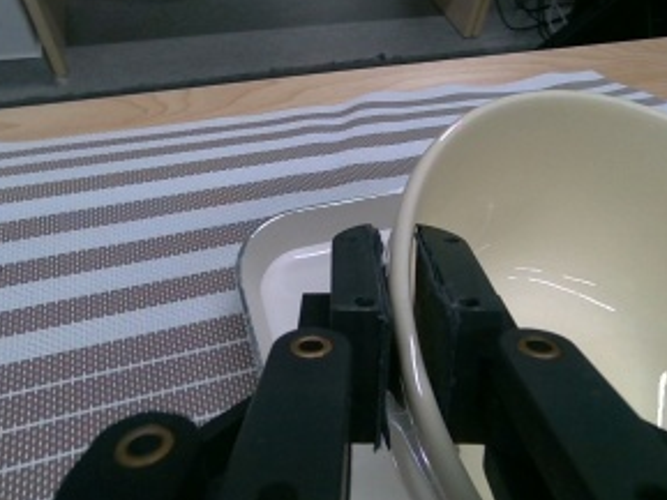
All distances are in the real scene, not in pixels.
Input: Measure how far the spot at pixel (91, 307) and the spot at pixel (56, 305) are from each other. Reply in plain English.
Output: approx 1.3 cm
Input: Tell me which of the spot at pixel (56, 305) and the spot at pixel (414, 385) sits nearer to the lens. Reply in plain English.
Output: The spot at pixel (414, 385).
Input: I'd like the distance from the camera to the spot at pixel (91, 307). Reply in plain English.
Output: 19.7 cm, roughly.
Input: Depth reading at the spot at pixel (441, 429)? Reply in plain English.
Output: Its depth is about 7.2 cm.
